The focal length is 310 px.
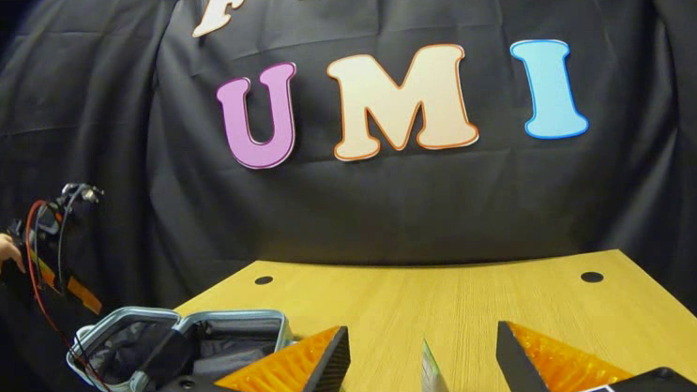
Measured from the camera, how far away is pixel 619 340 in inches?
10.53

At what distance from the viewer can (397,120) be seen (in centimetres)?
71.8

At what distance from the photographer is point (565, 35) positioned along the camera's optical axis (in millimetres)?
539

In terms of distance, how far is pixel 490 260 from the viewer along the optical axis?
2.295 feet

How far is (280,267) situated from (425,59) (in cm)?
79.2

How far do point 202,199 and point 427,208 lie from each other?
29.64 inches

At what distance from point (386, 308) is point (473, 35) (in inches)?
30.88

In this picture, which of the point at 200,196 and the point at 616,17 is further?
the point at 200,196

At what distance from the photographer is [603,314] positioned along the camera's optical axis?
347 millimetres

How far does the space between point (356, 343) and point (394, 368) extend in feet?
0.336

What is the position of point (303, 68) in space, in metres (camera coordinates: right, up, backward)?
(-0.146, 0.402, -0.780)

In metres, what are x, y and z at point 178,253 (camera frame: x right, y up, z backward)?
(-0.684, -0.243, -1.023)

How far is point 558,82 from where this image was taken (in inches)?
22.39

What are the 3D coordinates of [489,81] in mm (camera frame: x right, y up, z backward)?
(332, 329, -632)

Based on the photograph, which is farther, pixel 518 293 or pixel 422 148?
pixel 422 148

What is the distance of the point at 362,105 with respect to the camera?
2.430 ft

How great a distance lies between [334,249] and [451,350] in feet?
1.601

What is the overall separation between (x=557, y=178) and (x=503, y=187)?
0.484 ft

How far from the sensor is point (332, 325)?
1.816 ft

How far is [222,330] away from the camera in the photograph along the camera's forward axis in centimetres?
50.4

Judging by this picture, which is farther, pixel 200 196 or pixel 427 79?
pixel 200 196
